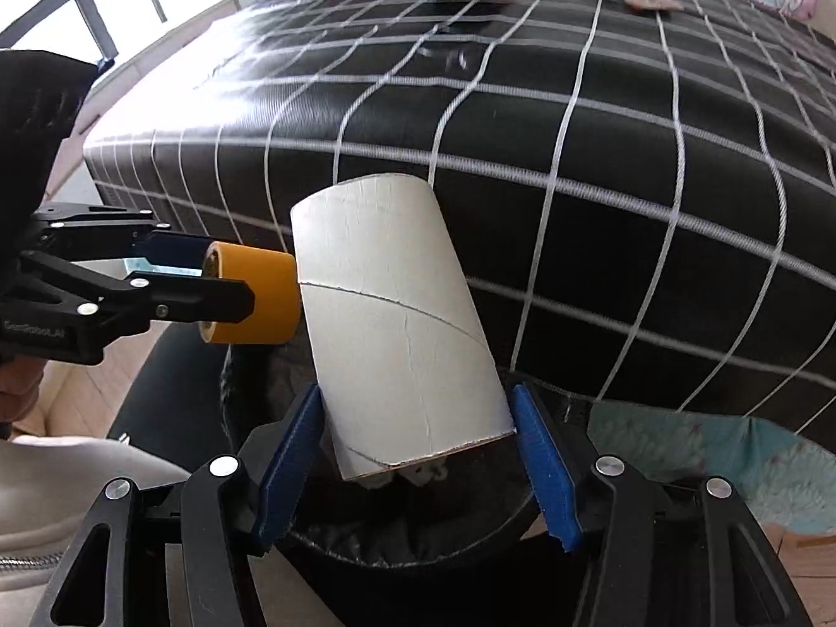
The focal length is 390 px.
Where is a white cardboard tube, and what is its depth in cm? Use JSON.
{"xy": [402, 360], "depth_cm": 10.6}
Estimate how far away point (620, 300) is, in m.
0.14
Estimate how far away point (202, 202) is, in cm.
23.8
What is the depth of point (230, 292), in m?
0.14
